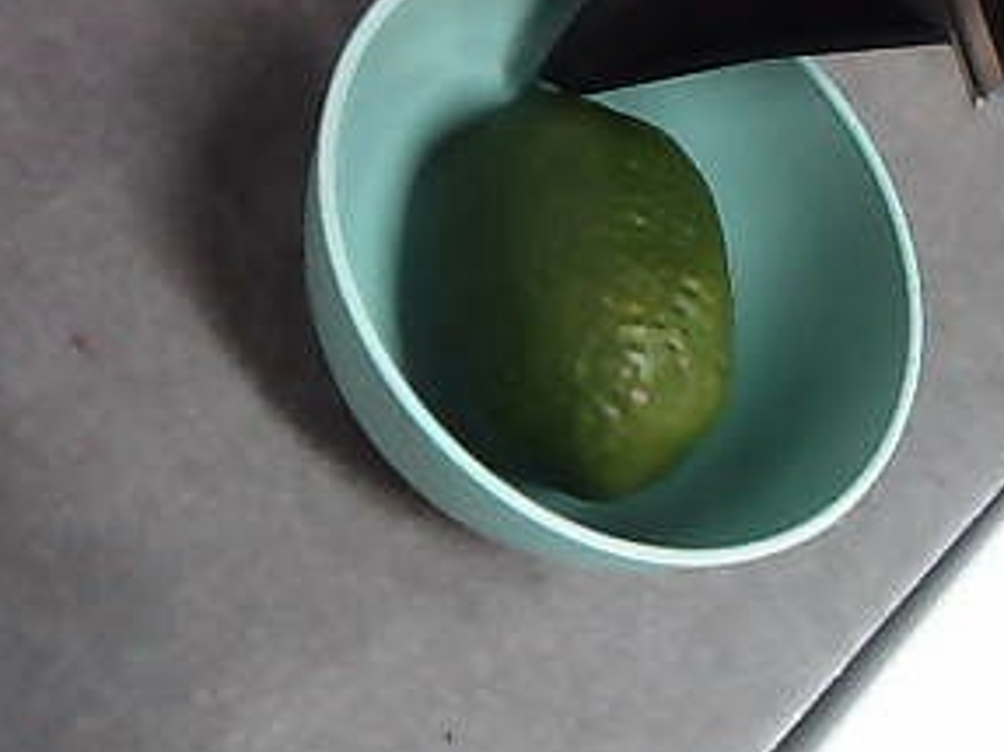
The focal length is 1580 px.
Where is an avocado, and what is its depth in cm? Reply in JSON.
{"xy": [578, 288], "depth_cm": 27.8}
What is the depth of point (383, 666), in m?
0.296
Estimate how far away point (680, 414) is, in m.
0.287
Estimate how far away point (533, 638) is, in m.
0.313
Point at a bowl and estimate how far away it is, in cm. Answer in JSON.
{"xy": [865, 463], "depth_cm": 28.2}
